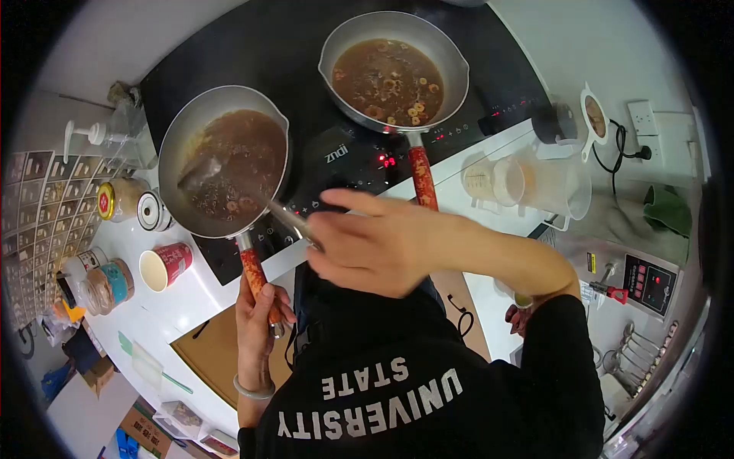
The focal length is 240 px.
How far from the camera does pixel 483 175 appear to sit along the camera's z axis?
413 mm

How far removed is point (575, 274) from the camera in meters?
0.210

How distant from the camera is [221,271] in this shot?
0.381m

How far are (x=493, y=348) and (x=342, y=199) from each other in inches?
28.73

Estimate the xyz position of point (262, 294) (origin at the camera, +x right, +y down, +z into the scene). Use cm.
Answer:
(-12.6, 7.3, 27.9)

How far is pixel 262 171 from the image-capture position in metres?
0.341

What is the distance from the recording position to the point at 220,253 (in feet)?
1.223

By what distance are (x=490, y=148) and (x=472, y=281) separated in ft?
1.125

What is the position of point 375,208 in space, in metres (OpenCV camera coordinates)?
(0.012, -0.023, 0.178)

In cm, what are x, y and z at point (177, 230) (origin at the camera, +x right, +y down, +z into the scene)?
(-41.0, -1.7, 40.7)

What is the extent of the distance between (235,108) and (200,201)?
16.9 cm

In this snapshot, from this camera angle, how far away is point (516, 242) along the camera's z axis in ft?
0.723

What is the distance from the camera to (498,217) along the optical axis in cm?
52.5

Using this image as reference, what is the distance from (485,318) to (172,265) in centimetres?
78.3

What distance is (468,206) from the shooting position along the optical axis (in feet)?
1.677

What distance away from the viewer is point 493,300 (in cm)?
56.7

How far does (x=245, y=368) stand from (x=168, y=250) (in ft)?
0.942
